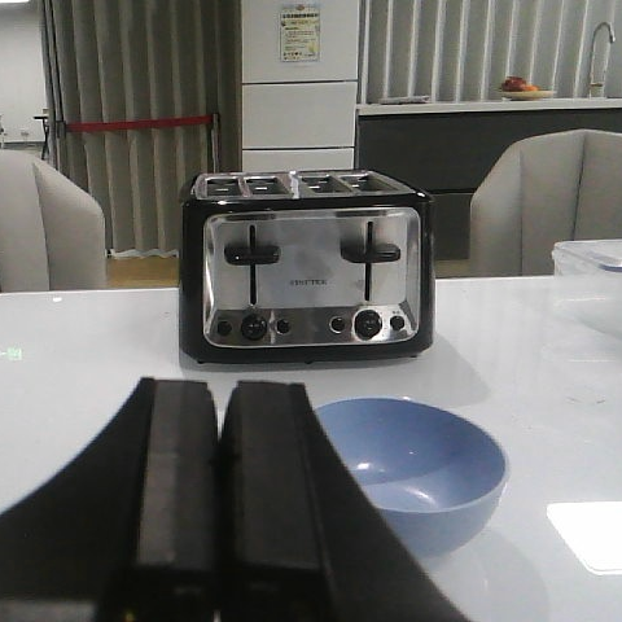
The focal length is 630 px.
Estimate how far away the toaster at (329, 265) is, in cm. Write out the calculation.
Real size ≈ 25.2 cm
Edges: (180, 268), (432, 263)
Apparent size = √((432 − 180)² + (268 − 263)²) = 252 px
Depth = focal length × real size ÷ apparent size = 630 × 25.2 ÷ 252 = 63.0 cm
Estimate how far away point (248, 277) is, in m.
0.629
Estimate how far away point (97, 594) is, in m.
0.060
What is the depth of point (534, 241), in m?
1.743
